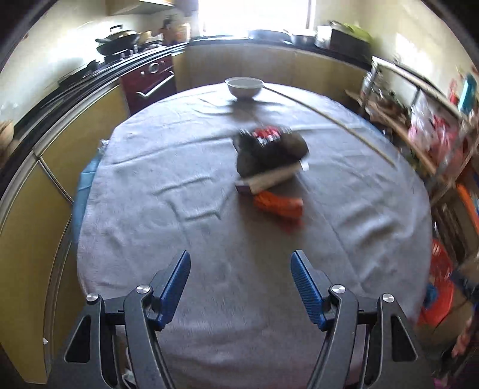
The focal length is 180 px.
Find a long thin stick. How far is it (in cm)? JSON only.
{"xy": [330, 118], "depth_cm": 45.9}
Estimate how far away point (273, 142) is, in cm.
23.0
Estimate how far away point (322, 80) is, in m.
1.163
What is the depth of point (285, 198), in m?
0.276
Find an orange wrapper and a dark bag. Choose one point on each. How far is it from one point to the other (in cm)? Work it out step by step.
Orange wrapper: pixel (278, 205), depth ≈ 23.9 cm
Dark bag: pixel (269, 152), depth ≈ 24.2 cm
Offset in the image plane ≈ 7.3 cm
Depth offset = 24.2 − 23.9 = 0.3 cm
Distance = √(offset in the image plane² + depth offset²) = √(7.3² + 0.3²) = 7.3 cm
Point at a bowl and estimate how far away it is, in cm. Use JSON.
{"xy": [244, 87], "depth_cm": 44.4}
